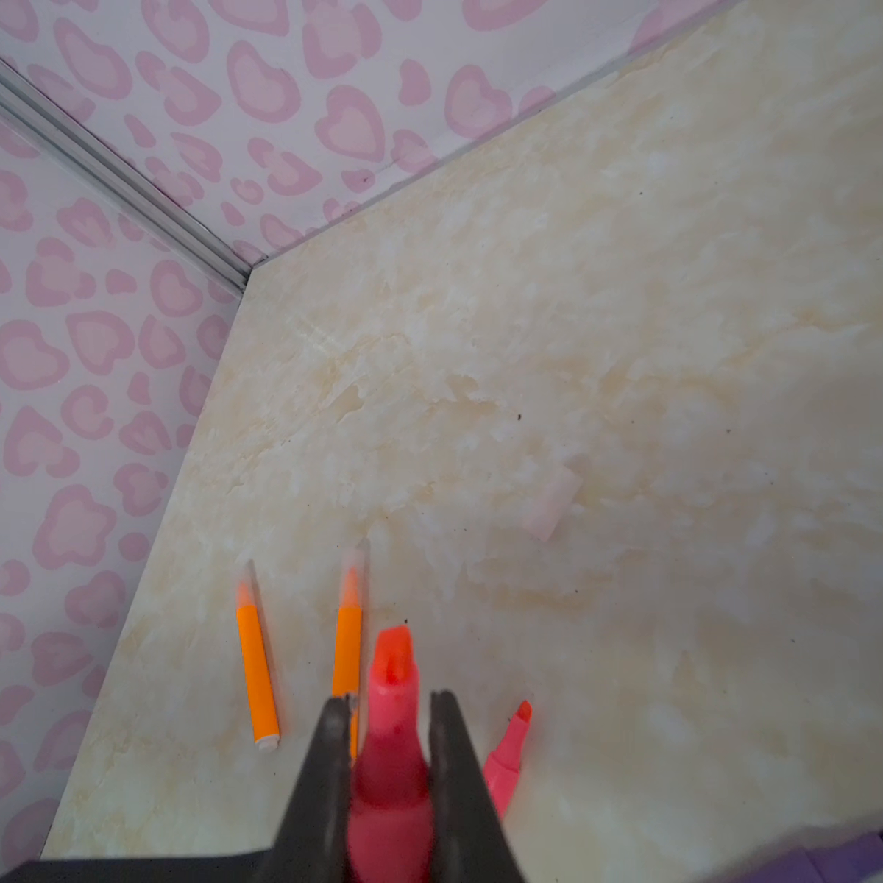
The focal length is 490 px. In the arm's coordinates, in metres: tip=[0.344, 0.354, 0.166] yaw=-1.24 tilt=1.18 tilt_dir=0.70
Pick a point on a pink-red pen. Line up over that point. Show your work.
Pink-red pen: at (391, 772)
Where the gripper would land: (642, 753)
Offset right in the image ~ 0.016 m (as if seen from straight overhead; perspective puts the point's pixel left of the landing spot)
Offset up in the image ~ -0.006 m
Image right, in the arm's axes = (cos(yaw), sin(yaw)) = (cos(-1.24), sin(-1.24)) = (0.325, -0.946)
Image up, in the arm's axes = (-sin(yaw), cos(yaw)) = (0.946, 0.325)
Move = offset right * image right + offset up * image up = 0.016 * (0.325, -0.946) + (-0.006) * (0.946, 0.325) = (0.000, -0.017) m
Goal = tip + move = (0.344, 0.354) + (0.000, -0.017) = (0.344, 0.337) m
Length of the move = sqrt(0.000**2 + (-0.017)**2) = 0.017 m
Lined up before moving (within 0.02 m)? 0.017 < 0.02, so yes
